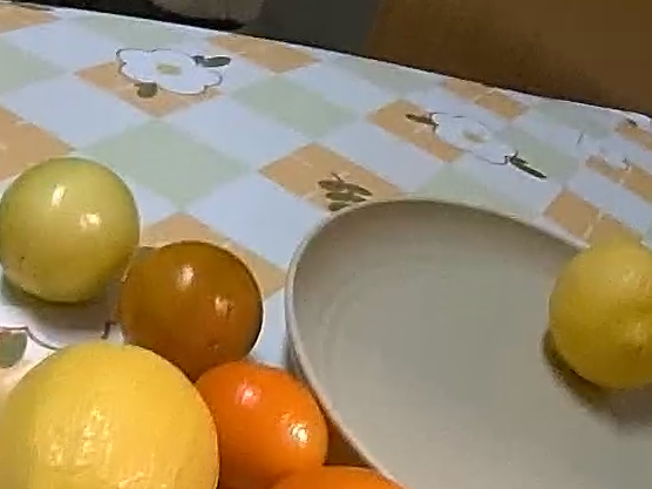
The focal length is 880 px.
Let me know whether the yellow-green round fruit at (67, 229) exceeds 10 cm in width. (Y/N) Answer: N
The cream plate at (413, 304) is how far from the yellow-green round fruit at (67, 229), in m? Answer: 0.140 m
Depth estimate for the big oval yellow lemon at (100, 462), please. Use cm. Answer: 18.3 cm
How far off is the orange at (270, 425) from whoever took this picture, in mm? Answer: 233 mm
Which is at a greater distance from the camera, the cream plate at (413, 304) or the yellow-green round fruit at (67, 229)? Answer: the cream plate
